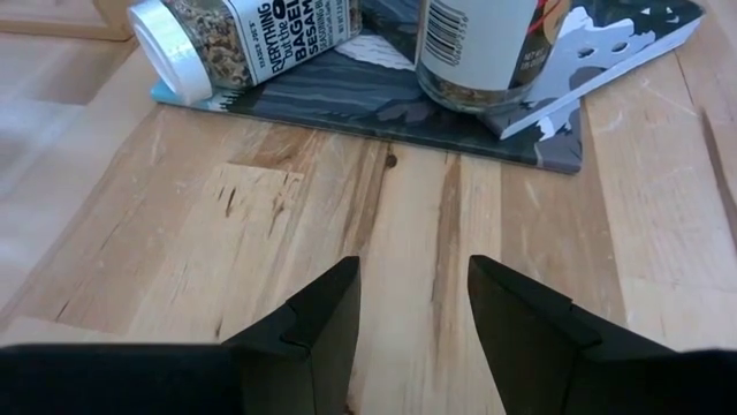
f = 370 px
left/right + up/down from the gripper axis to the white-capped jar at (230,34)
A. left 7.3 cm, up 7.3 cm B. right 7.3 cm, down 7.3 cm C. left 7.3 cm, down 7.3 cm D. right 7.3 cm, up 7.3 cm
A.

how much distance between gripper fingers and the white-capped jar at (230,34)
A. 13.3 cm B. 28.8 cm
A.

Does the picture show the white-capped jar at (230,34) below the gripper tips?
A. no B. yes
A.

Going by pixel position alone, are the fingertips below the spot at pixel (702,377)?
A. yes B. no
B.

